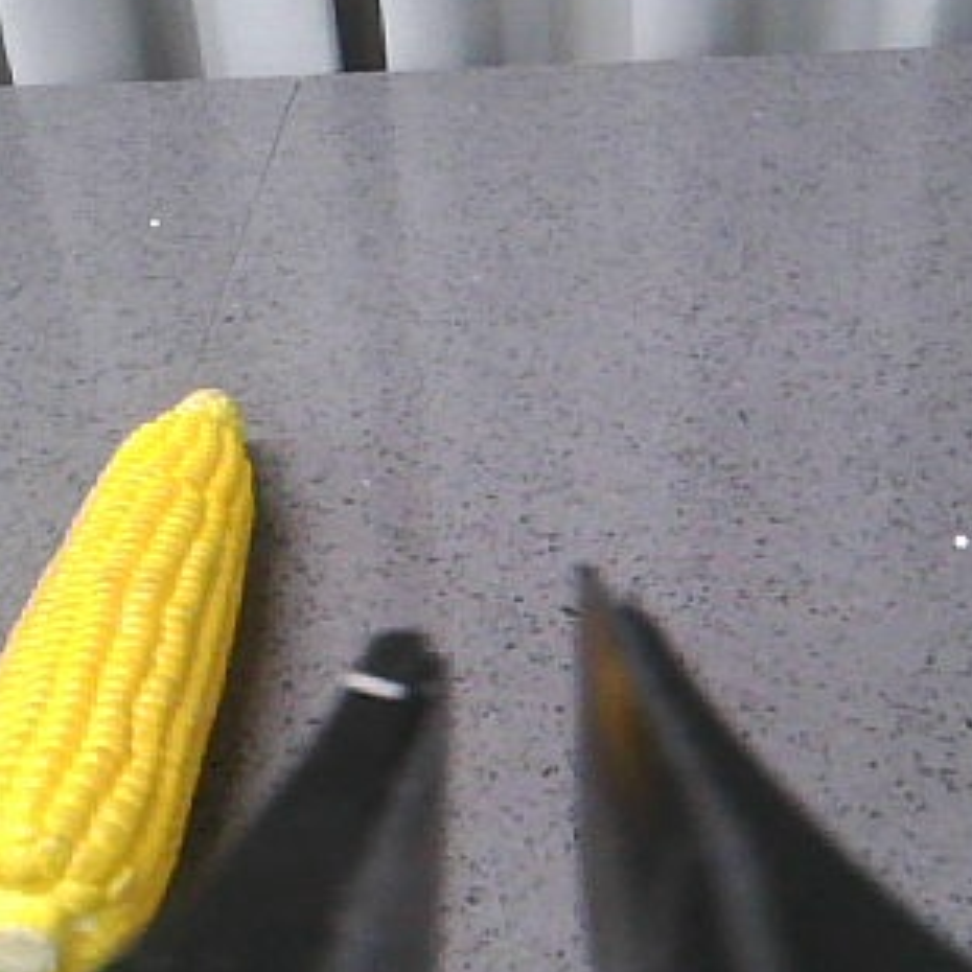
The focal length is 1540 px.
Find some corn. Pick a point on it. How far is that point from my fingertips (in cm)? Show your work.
Where the fingertips would meet: at (528, 738), depth ≈ 11.7 cm
Corn: at (54, 819), depth ≈ 29.7 cm
Ahead = object depth - fingertip depth = 29.7 - 11.7 = 18.0 cm
Right of the fingertips ≈ -8.6 cm
Down from the fingertips ≈ 6.5 cm
Straight-line distance = sqrt(ahead^2 + right^2 + down^2) = sqrt(18.0^2 + (-8.6)^2 + 6.5^2) = 21.0 cm
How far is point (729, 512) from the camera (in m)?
0.431
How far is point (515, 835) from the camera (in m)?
0.343
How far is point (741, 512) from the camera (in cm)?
43.1
